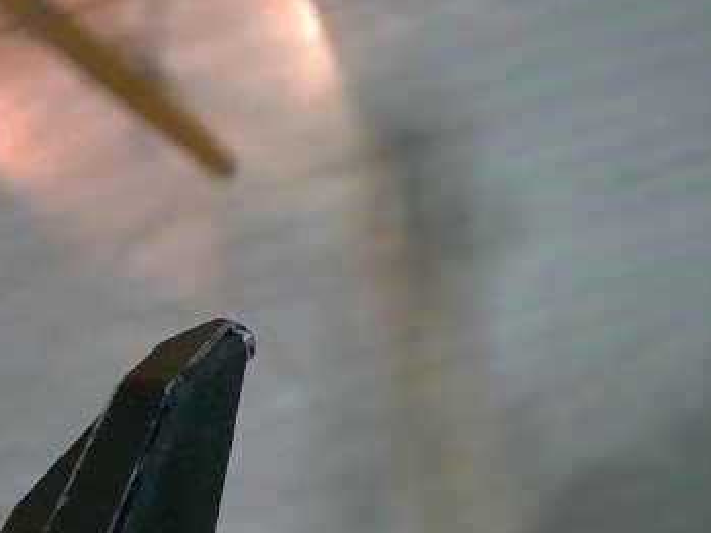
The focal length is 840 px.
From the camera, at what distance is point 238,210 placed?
70.0cm

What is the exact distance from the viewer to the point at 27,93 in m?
0.79

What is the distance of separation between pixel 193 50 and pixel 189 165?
113 mm

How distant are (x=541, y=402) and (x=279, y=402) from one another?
7.64 inches

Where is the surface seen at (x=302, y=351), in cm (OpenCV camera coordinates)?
(-4.0, 6.4, 64.3)

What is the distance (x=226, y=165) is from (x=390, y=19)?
0.19 metres

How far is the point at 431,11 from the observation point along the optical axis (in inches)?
28.83

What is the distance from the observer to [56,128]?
770 mm

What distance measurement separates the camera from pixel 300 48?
74.1cm

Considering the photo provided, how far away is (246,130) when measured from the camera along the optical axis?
2.375ft

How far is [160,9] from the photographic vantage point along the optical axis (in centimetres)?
78.0

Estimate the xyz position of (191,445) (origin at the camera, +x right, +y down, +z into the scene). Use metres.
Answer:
(-0.017, 0.018, 0.088)

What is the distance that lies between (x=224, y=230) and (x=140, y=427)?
0.62 meters

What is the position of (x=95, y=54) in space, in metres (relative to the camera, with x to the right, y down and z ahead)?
(-0.181, -0.148, 0.598)

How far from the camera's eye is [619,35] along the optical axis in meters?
0.70

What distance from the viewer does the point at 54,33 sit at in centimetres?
57.5
